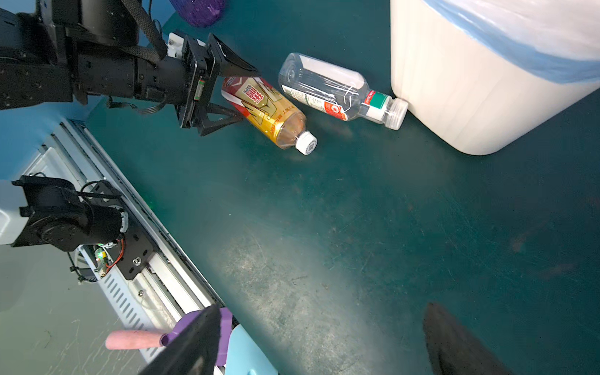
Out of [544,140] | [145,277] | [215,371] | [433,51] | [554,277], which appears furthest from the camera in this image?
[145,277]

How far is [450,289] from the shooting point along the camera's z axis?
311mm

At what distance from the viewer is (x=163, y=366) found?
0.07 metres

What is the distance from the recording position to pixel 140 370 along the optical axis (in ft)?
1.36

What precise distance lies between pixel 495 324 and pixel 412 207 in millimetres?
163

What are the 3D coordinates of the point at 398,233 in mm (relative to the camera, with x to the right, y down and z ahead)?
(143, 60, 343)

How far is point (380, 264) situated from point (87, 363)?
1.652 feet

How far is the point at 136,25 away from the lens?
26.7 cm

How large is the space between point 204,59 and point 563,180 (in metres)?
0.48

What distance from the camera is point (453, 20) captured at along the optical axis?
7.07 inches

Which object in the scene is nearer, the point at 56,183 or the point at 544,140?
the point at 544,140

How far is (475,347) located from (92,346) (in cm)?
58.6

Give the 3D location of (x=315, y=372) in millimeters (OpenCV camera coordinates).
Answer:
(24, 234, 341)

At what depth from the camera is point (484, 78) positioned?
0.667 ft

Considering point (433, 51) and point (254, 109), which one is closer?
point (433, 51)

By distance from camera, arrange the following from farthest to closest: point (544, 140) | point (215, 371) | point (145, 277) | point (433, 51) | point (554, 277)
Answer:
1. point (145, 277)
2. point (215, 371)
3. point (544, 140)
4. point (554, 277)
5. point (433, 51)

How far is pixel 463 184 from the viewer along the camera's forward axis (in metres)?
0.33

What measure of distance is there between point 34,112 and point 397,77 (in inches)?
29.32

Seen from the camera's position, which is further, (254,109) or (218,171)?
(218,171)

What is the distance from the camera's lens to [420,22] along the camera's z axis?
21.8 centimetres

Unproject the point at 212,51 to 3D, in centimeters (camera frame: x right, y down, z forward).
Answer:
(-10.8, -16.0, 31.0)

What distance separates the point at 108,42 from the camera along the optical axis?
25.8 cm

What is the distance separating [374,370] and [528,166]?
32.7cm
